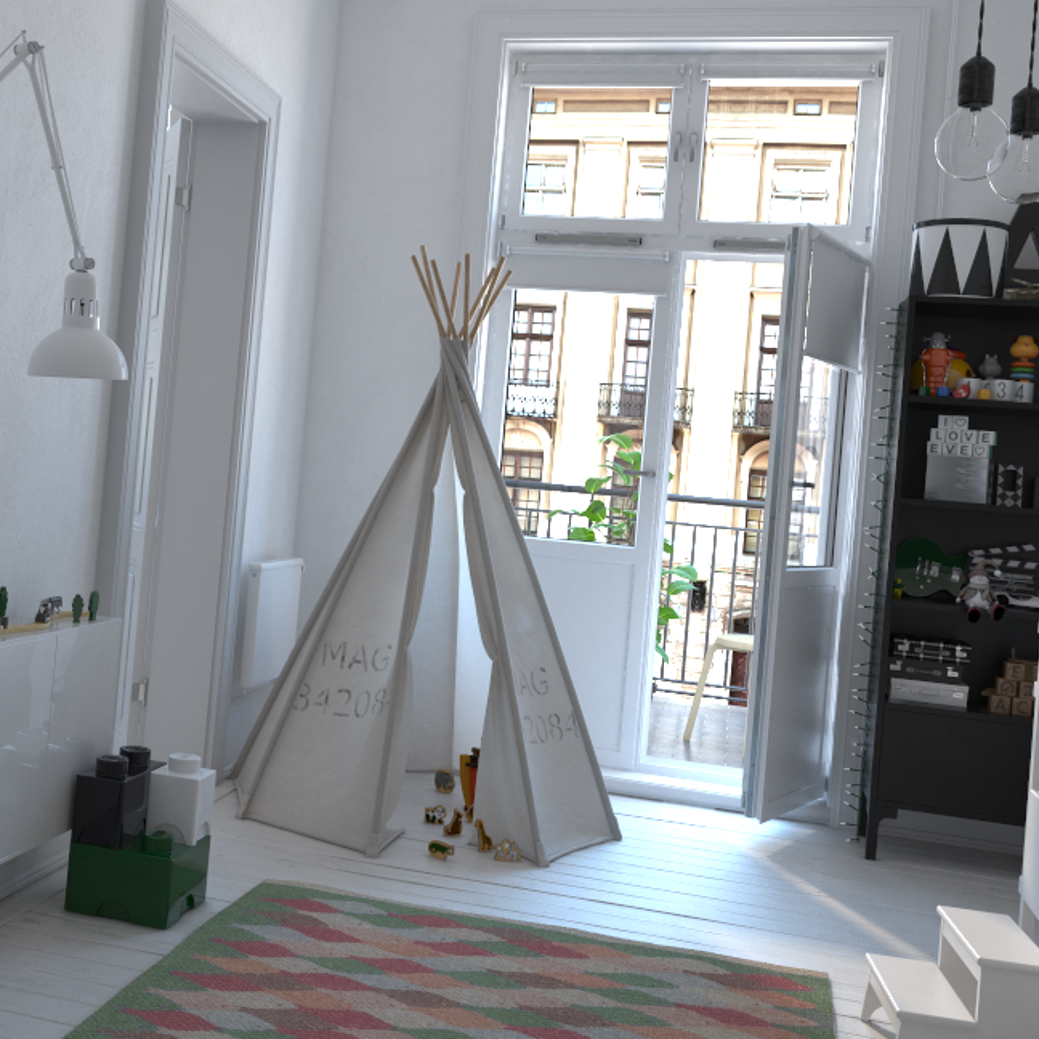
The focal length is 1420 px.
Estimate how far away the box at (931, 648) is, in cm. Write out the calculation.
Opposite edges: (891, 646), (970, 653)
Actual size ~ 24.1 cm
Size in pixels = sqrt((970 - 891)**2 + (653 - 646)**2) = 79 px
Depth = focal length * actual size / size in pixels = 1420 * 24.1 / 79 = 433.2 cm
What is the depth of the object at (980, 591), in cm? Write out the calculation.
Opposite edges: (972, 559), (999, 619)
Actual size ~ 18.9 cm
Size in pixels = sqrt((999 - 972)**2 + (619 - 559)**2) = 66 px
Depth = focal length * actual size / size in pixels = 1420 * 18.9 / 66 = 406.6 cm
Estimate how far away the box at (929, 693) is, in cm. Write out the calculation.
Opposite edges: (890, 688), (967, 697)
Actual size ~ 23.8 cm
Size in pixels = sqrt((967 - 890)**2 + (697 - 688)**2) = 78 px
Depth = focal length * actual size / size in pixels = 1420 * 23.8 / 78 = 433.3 cm
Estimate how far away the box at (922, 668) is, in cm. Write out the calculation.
Opposite edges: (887, 664), (966, 670)
Actual size ~ 24.2 cm
Size in pixels = sqrt((966 - 887)**2 + (670 - 664)**2) = 79 px
Depth = focal length * actual size / size in pixels = 1420 * 24.2 / 79 = 435.0 cm
